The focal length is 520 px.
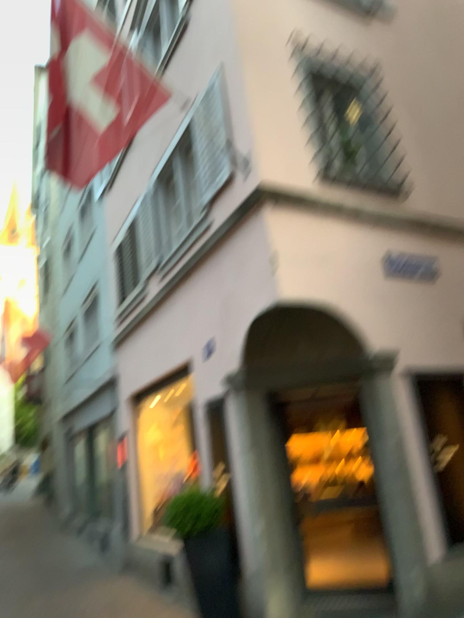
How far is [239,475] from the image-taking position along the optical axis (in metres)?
4.61

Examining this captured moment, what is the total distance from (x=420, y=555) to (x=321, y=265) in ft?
8.30

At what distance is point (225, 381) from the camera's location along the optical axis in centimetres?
491

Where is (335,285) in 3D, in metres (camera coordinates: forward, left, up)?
(4.60, -0.93, 0.16)

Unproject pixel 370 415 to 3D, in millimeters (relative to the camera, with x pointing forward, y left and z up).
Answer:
(4723, -1264, -1028)

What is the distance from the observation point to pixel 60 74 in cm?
420

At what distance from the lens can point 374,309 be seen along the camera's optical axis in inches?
187

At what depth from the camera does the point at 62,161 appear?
159 inches

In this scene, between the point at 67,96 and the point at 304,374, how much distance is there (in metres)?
3.15

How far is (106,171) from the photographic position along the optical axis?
160 inches

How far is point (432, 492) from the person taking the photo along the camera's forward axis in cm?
448

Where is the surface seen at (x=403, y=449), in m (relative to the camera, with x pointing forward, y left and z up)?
(4.40, -1.46, -1.24)

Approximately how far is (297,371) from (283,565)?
1.70 meters

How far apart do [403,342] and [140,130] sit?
3.00m

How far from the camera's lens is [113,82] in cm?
448

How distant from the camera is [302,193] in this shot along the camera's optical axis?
15.5 ft

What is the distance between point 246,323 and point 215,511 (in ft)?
5.72

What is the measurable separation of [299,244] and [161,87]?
6.41 ft
